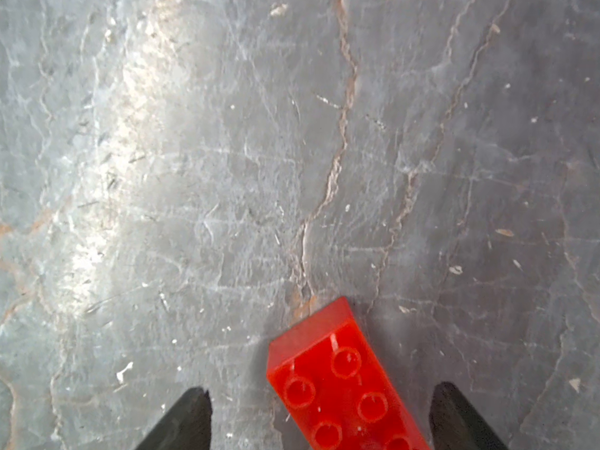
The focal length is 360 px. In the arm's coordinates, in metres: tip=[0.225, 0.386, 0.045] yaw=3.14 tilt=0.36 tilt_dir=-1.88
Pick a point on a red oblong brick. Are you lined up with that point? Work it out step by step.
Red oblong brick: pixel (353, 412)
Where the gripper would land: (318, 405)
Gap right in the picture ≈ 0.010 m
Gap up in the picture ≈ -0.003 m
Picture right, in the arm's axes = (cos(yaw), sin(yaw)) = (cos(3.14), sin(3.14)) = (-1.000, 0.002)
Picture up, in the arm's axes = (-sin(yaw), cos(yaw)) = (-0.002, -1.000)
Move = gap right × picture right + gap up × picture up = 0.010 × (-1.000, 0.002) + (-0.003) × (-0.002, -1.000) = (-0.010, 0.003) m
Goal = tip + move = (0.225, 0.386) + (-0.010, 0.003) = (0.215, 0.389) m
Length of the move = √((-0.010)² + 0.003²) = 0.010 m
Lined up (within 0.02 m)? 0.010 < 0.02, so yes
